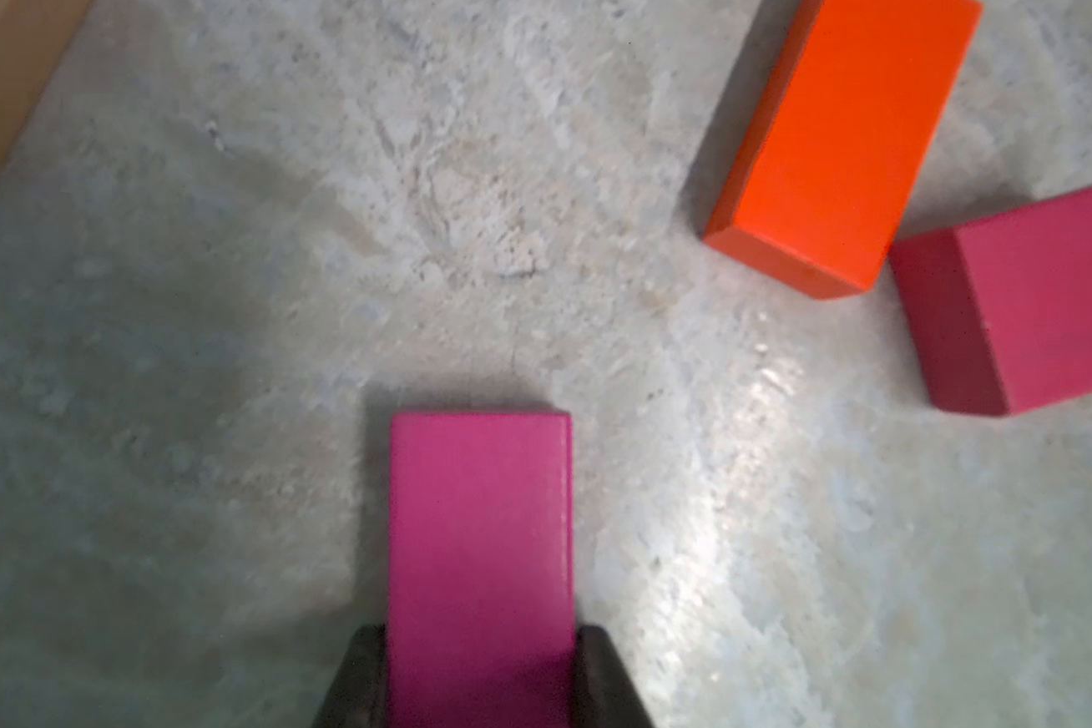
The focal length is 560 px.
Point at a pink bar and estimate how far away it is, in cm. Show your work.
Pixel: (482, 581)
Edges: (388, 619), (574, 619)
Span in the image = 574 − 388 = 186 px
True span ≈ 2.7 cm
Distance from the camera = focal length × true span ÷ span in the image = 560 × 2.7 ÷ 186 = 8.1 cm
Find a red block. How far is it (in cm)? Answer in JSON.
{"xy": [1039, 306], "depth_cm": 8.5}
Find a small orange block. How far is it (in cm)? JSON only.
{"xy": [806, 215], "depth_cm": 8.8}
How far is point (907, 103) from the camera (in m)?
0.088
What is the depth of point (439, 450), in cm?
8.4
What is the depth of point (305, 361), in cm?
9.8
